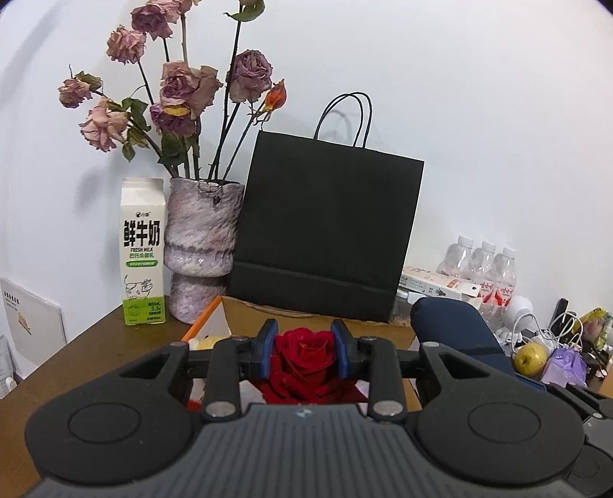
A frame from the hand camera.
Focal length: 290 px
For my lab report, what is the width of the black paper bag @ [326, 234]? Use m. Best guess: 0.253 metres.
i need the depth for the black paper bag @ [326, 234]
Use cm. Roughly 41.7 centimetres.
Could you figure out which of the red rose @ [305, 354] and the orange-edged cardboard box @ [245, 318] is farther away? I'd go with the orange-edged cardboard box.
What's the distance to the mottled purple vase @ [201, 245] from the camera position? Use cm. 41.0 centimetres, roughly.
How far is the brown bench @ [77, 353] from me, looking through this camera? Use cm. Depth: 29.1 centimetres.
